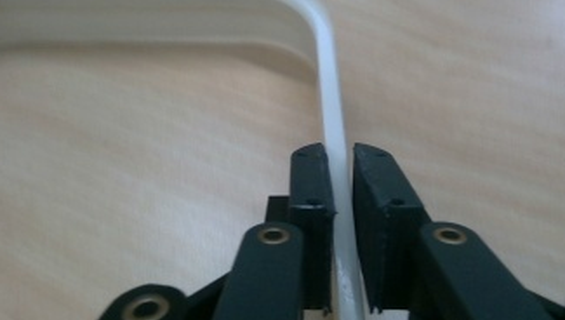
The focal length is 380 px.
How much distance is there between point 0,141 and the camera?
155mm

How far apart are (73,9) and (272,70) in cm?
9.5

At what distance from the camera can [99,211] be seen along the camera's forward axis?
5.45 inches

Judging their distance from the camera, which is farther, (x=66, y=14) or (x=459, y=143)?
(x=66, y=14)

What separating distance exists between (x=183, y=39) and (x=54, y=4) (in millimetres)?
57

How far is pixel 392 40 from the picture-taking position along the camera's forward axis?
0.183 metres

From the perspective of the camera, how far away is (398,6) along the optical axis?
0.197 meters

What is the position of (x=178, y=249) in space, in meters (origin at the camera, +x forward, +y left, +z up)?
(0.130, 0.035, -0.030)

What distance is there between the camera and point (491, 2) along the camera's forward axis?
0.199 metres

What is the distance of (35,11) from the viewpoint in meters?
0.176

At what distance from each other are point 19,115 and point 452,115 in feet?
0.597

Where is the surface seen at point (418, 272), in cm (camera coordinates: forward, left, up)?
(6.9, -2.5, -2.1)

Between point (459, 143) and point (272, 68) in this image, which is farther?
point (272, 68)

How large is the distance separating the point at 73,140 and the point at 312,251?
12.1cm

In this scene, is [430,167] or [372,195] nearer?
[372,195]

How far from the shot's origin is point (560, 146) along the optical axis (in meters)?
0.149

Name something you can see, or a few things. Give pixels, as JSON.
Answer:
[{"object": "white handle", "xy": [331, 80]}]

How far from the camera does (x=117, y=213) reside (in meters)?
0.138
